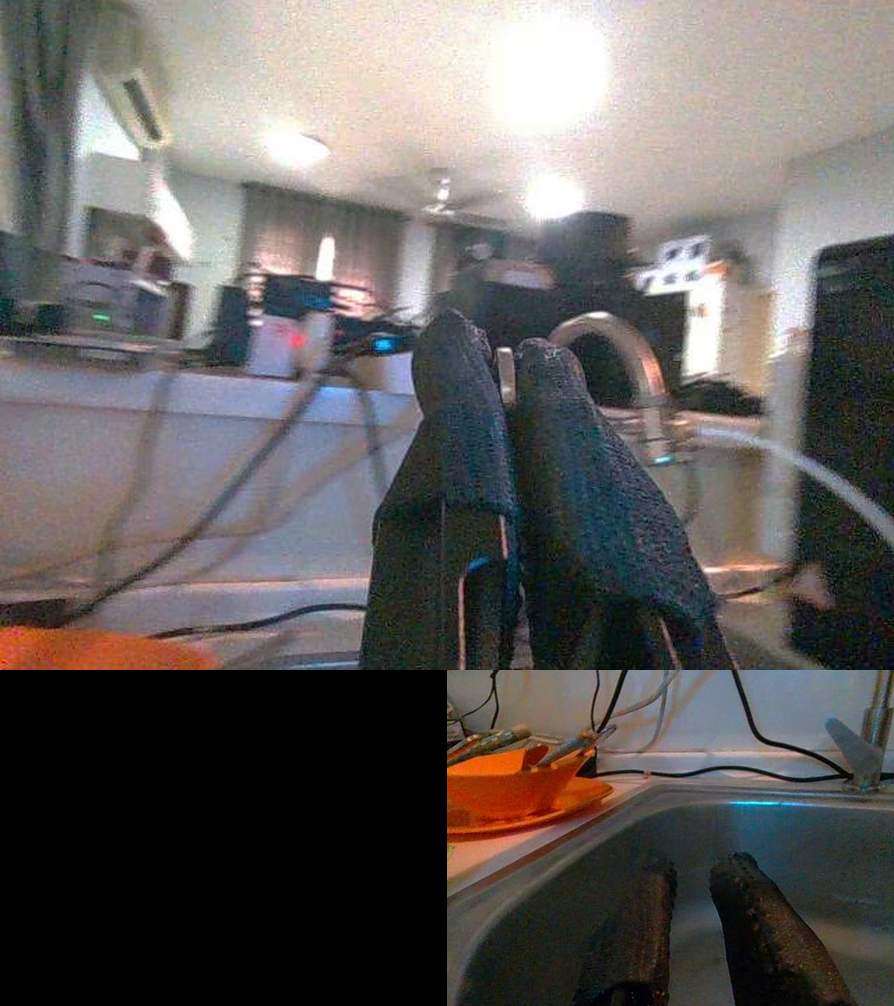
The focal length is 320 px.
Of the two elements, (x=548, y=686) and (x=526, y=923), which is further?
(x=548, y=686)

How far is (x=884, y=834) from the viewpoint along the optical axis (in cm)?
32.6

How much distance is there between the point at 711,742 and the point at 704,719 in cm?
3.3

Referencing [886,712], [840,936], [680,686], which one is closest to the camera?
[886,712]

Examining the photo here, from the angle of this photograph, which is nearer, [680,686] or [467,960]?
[467,960]

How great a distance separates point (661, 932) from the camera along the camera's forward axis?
6.6 centimetres

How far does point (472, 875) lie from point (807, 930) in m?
0.242

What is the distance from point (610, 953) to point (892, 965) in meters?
0.396

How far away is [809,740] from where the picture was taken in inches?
15.97

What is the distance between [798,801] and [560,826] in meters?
0.258

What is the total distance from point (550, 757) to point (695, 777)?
0.232 meters

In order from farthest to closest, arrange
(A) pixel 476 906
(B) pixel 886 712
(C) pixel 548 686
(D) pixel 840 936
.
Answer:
1. (C) pixel 548 686
2. (D) pixel 840 936
3. (B) pixel 886 712
4. (A) pixel 476 906

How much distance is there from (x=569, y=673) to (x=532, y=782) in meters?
0.277

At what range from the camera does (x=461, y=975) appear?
0.152m

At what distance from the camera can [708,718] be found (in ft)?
1.461

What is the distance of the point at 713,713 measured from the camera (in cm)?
43.9

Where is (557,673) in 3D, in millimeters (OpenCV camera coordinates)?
(-179, -260, 508)

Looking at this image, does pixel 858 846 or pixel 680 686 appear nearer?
pixel 858 846

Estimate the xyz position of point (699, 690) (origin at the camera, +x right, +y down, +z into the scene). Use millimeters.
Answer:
(38, -198, 432)

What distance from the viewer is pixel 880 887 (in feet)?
1.125

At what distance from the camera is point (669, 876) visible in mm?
89

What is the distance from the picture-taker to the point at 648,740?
495 millimetres

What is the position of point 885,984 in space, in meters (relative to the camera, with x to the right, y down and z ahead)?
(0.224, 0.152, 0.327)
